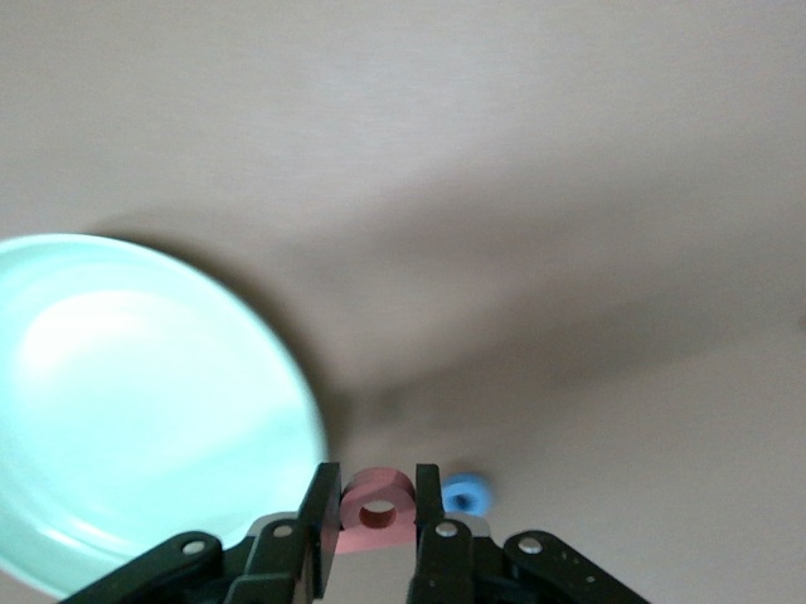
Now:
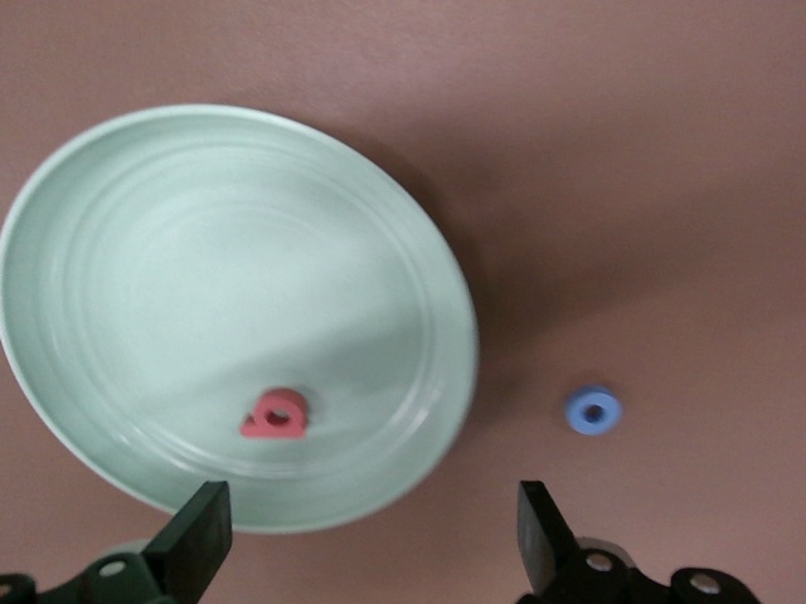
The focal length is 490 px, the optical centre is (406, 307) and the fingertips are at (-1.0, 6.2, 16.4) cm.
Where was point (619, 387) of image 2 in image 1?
[489, 473]
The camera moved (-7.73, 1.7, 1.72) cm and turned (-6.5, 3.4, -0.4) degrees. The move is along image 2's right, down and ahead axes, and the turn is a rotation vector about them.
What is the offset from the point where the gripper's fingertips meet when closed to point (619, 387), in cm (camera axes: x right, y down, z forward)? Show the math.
Match in image 1: (489, 473)
Lens distortion: small
Corrected for the turn = (489, 473) rotated by (6.5, -3.4, 0.4) degrees = (456, 412)
Parallax in x = 456 - 619 = -163 px
Pixels from centre = 456 - 406 = 50 px
Depth = (focal length * move right - pixels from centre * move ahead) / parallax = (490 * (-7.73) - 50 * 1.72) / (-163) = (-3787.7 - 86) / (-163) = -3873.7 / (-163) = 23.8 cm
Right of the camera = (x - centre x) * depth / focal length = (619 - 406) * 23.8 / 490 = 10.3 cm
Down from the camera = (y - centre y) * depth / focal length = (387 - 307) * 23.8 / 490 = 3.9 cm
Offset = (right, down, depth) - fingertips = (10.3, 3.9, 23.8) - (-1.0, 6.2, 16.4) = (11.3, -2.3, 7.4) cm
Would closing now pinch that exact spot? no
